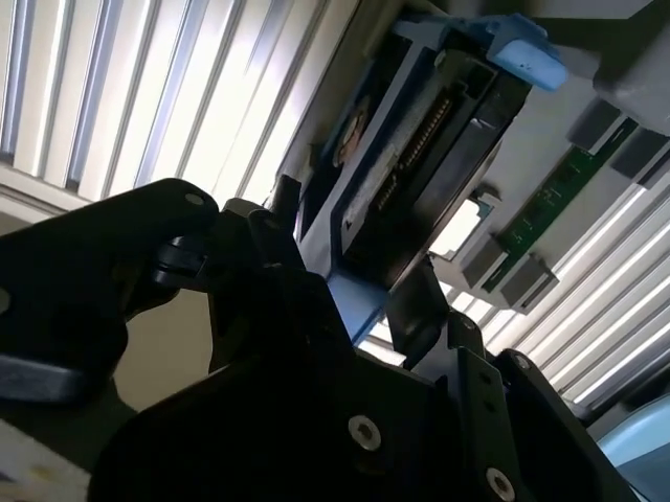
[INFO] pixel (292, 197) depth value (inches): 5.6
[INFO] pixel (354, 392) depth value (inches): 2.8
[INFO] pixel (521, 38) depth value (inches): 3.3
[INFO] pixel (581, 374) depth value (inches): 14.6
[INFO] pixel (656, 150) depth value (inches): 9.0
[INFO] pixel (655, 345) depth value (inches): 13.8
